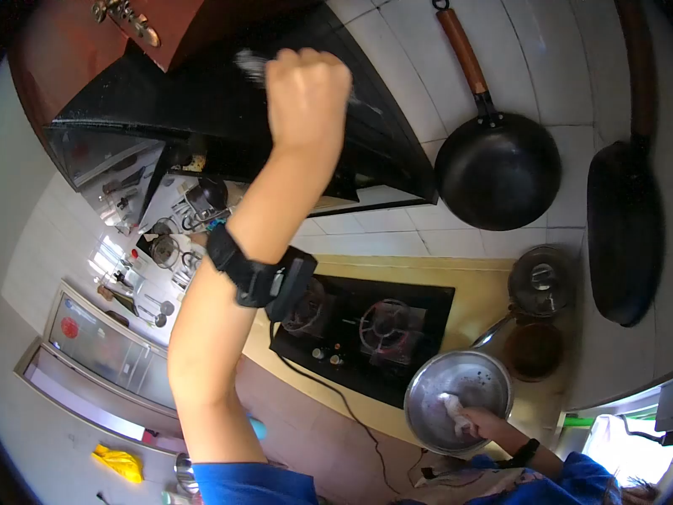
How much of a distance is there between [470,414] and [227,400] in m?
0.551

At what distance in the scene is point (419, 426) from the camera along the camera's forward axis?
56.1cm

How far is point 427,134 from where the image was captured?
47.8 centimetres

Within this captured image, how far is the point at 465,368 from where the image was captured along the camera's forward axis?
0.591 metres

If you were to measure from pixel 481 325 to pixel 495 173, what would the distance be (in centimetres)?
48.9

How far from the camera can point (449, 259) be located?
0.806 meters

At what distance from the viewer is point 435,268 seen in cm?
84.2

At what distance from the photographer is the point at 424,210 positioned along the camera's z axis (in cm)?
77.6

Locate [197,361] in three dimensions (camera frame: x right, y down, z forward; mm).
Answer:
(-106, 82, 163)

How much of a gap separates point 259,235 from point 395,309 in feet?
2.358

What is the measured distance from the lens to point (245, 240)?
0.577 ft

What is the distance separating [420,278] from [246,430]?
0.793 meters

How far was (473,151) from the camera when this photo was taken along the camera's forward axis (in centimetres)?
38.4

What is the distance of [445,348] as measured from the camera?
0.676 m

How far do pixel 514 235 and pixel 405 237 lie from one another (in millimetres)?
373

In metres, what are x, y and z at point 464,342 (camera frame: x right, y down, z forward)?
(0.372, 0.264, 0.659)

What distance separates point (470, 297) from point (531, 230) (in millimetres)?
297

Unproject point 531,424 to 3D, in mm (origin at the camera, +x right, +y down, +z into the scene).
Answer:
(492, 441, 405)
